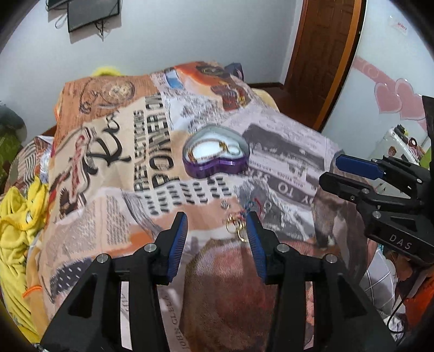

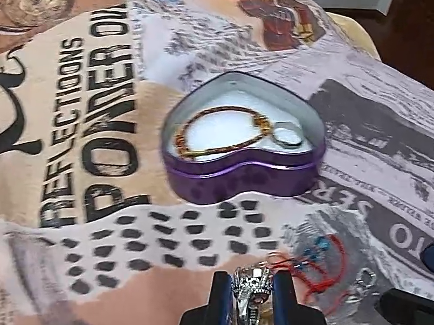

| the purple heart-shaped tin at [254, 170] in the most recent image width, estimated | 0.10 m |
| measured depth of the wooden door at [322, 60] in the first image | 1.21 m |
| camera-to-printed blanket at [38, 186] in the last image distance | 0.18 m |
